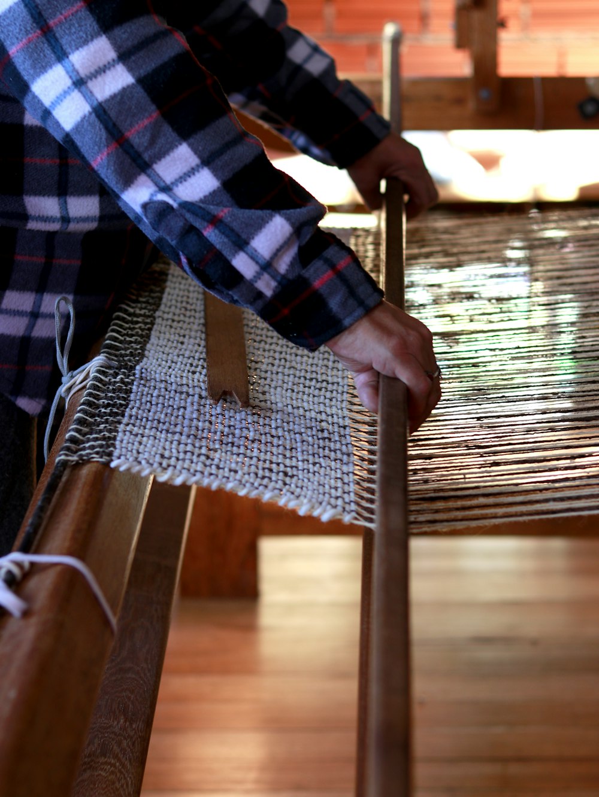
(1) How far off is the knotted white string at pixel 63,364 from whoever took this picture? Use a full sentence.
Solution: The knotted white string at pixel 63,364 is at a depth of 1.31 m.
(2) Planning a pinch grasp: is the raw wood stick at pixel 226,352 narrower than the 0.02 m finger gap? Write 1 for yes and 0 for no.
Solution: 0
(3) How much distance separates the camera from the raw wood stick at pixel 226,352? Use a full sentence.
Solution: The camera is separated from the raw wood stick at pixel 226,352 by 1.31 m.
(4) Work out how far the white woven cloth at pixel 221,432 is from the camera's viewpoint. Use a full sentence.
Solution: Judging by eye, the white woven cloth at pixel 221,432 is 1.20 m from the camera.
